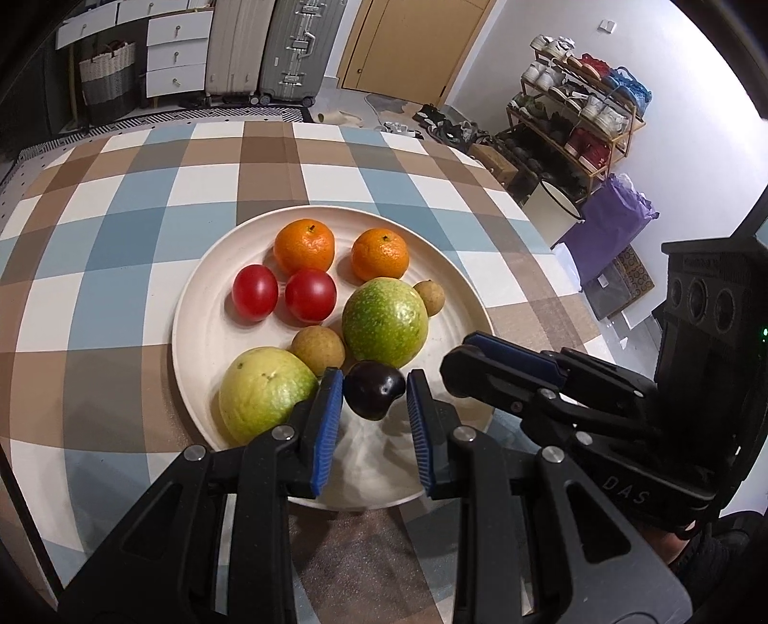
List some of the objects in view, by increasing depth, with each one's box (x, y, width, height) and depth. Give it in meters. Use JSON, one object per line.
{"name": "green guava", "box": [219, 347, 98, 97], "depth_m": 0.105}
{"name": "white round plate", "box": [172, 205, 320, 305], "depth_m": 0.143}
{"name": "green guava", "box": [342, 277, 87, 91], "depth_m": 0.144}
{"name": "red cherry tomato", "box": [232, 264, 47, 59], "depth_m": 0.153}
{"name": "red cherry tomato", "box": [285, 269, 51, 54], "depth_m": 0.161}
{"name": "purple bag", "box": [560, 174, 99, 112], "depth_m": 0.898}
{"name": "white trash bin", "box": [521, 180, 63, 68], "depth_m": 1.026}

